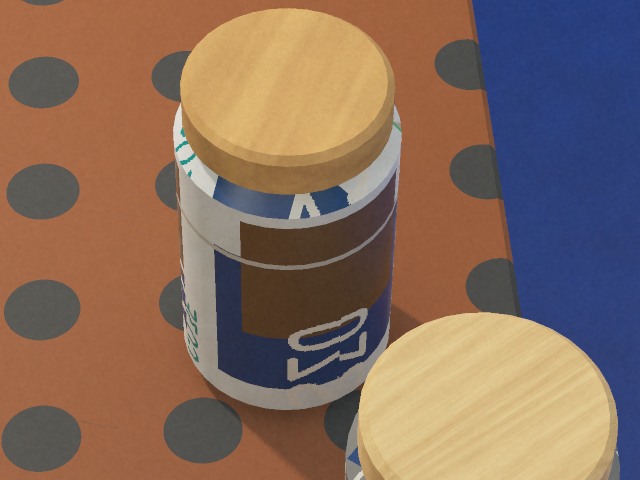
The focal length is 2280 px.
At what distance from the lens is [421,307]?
0.69m

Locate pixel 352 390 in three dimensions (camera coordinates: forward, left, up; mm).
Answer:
(663, -9, -44)

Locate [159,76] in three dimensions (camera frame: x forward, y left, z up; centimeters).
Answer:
(74.9, 5.3, 5.4)

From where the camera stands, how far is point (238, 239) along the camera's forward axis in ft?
1.98

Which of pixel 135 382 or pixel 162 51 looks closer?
pixel 135 382

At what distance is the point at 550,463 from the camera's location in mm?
501

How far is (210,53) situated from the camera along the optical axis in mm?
601

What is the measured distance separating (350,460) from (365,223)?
3.93 inches

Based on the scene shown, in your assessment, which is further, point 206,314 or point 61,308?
point 61,308

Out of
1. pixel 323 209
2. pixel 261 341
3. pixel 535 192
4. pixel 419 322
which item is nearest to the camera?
pixel 323 209

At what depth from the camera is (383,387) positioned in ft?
1.68

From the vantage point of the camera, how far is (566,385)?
20.22 inches

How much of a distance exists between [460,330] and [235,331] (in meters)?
0.12

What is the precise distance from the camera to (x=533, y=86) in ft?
5.30

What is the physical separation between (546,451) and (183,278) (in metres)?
0.17

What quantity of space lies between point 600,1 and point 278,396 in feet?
3.49

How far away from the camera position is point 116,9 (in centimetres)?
76.8
